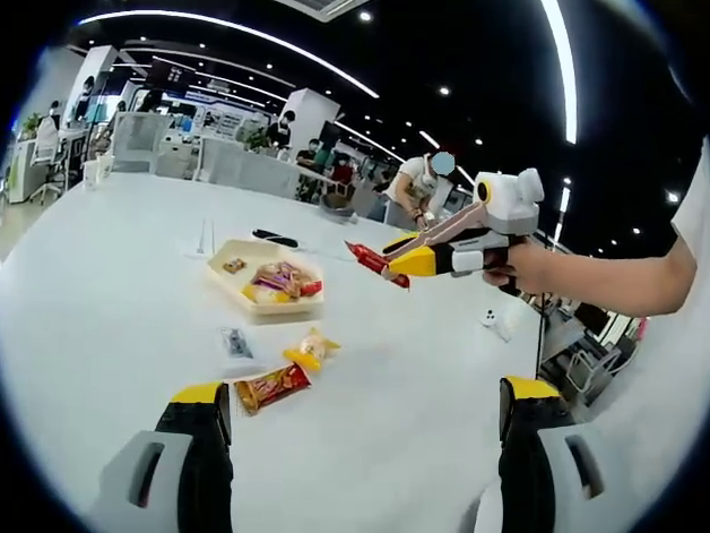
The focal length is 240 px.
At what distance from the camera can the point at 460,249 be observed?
22.4 cm

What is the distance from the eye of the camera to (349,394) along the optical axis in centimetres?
26.5

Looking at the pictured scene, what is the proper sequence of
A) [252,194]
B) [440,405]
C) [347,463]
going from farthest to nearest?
[252,194] → [440,405] → [347,463]

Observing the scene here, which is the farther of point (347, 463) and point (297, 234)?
point (297, 234)

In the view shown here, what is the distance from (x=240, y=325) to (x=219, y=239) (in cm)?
26.5

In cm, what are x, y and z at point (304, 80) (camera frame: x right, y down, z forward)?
(-117.3, -423.3, 417.6)

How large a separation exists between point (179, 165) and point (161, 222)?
2.07 m

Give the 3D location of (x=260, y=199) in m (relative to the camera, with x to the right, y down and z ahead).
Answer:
(-0.374, -0.264, 0.872)

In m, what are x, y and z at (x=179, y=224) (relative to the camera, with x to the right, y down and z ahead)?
(-0.402, -0.098, 0.434)

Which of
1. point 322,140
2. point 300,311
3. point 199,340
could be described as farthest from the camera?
point 322,140

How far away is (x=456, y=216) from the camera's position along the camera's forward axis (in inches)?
9.99

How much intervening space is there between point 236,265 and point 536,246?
0.46 meters

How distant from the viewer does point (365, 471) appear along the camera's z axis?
173mm

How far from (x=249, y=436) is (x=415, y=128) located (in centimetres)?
586.0

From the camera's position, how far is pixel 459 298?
32.11 inches

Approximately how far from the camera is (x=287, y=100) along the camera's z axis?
15.526ft

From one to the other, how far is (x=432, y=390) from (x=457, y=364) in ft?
0.40

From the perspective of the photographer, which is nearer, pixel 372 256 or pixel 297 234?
pixel 372 256

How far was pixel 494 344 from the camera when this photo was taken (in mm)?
571

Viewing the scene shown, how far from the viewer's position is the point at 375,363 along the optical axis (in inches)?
13.27

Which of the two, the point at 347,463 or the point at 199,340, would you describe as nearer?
the point at 347,463

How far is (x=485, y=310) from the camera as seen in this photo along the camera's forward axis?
82.3 centimetres

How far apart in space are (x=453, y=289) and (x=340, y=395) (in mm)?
760
